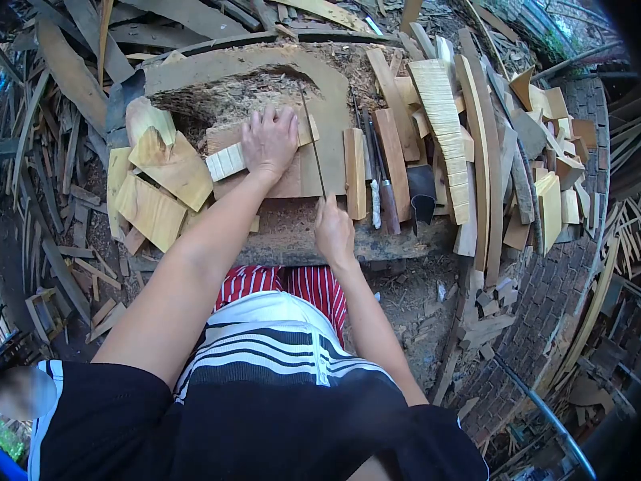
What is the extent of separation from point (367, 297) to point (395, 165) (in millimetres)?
346

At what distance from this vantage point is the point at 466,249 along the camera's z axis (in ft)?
1.971

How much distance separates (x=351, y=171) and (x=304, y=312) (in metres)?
0.341

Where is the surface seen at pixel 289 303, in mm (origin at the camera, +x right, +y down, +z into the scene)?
(-50, 103, 392)

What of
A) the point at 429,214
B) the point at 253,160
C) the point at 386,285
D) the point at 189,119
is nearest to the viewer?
the point at 253,160

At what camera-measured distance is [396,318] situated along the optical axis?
147.5 cm

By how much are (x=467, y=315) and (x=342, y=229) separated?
1.527m

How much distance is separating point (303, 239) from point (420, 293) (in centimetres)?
111.2

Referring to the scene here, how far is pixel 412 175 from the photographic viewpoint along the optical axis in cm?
59.7

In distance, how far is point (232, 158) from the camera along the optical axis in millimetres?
402

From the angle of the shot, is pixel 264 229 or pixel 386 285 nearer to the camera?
pixel 264 229

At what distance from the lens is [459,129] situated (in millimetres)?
480

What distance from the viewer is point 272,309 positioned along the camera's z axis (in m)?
0.376

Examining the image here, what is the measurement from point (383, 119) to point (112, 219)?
2.557 feet

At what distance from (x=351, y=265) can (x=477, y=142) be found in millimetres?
479

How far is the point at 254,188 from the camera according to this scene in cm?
33.8

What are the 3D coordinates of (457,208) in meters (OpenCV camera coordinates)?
(0.336, -0.077, 0.531)

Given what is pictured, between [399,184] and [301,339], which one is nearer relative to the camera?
[301,339]

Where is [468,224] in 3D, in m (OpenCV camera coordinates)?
(0.409, -0.044, 0.588)

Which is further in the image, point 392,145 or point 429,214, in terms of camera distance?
point 429,214

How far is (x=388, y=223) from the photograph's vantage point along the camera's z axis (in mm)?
593

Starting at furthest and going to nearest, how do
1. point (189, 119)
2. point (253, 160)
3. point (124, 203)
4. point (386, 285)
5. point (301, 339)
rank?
1. point (386, 285)
2. point (189, 119)
3. point (124, 203)
4. point (253, 160)
5. point (301, 339)

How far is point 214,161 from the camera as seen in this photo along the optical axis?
0.398 metres
